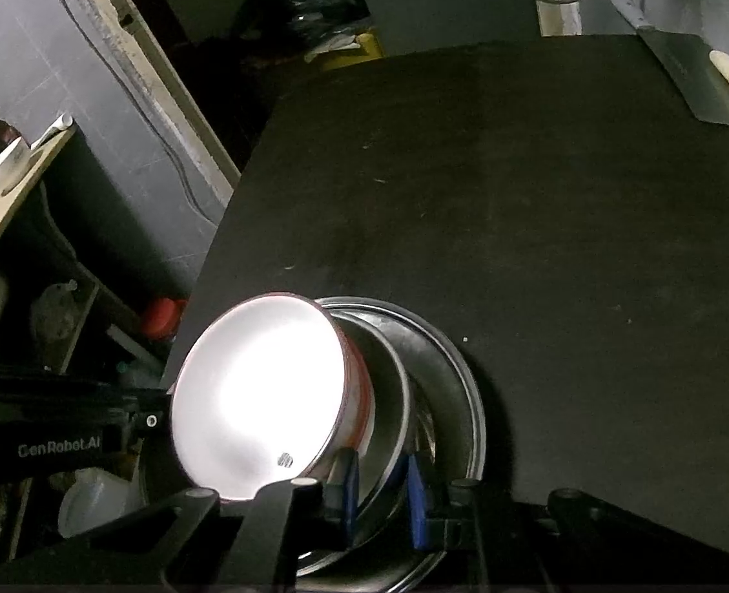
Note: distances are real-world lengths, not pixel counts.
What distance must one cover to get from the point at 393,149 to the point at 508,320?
19.5 centimetres

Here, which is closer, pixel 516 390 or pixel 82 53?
pixel 516 390

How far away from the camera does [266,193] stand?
404 millimetres

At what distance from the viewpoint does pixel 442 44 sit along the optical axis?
106.8 centimetres

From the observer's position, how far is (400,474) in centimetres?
15.4

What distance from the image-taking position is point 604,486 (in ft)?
0.611

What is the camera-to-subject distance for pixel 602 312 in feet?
0.784

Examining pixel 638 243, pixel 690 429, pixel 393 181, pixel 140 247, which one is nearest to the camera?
pixel 690 429

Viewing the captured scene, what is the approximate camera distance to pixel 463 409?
0.201m

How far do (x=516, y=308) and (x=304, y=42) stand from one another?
5.286ft

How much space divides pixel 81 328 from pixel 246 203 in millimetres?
916

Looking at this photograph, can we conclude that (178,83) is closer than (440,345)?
No

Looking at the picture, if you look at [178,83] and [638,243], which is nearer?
[638,243]

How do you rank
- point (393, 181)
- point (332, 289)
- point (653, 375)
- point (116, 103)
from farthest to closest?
point (116, 103) > point (393, 181) > point (332, 289) > point (653, 375)

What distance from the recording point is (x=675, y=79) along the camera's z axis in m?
0.336

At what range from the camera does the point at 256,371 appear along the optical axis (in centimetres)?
18.1

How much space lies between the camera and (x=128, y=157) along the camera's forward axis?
3.113 feet

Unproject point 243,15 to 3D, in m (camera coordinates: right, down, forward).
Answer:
(-0.460, -1.075, 1.551)

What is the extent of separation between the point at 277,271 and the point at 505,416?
0.191 metres

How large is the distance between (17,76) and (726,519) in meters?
1.233

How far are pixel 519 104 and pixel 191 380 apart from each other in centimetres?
34.3

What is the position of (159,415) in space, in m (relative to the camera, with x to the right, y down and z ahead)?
(-0.089, 0.049, 0.189)

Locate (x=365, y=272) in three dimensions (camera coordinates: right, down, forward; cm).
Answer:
(0.0, -1.5, 31.1)
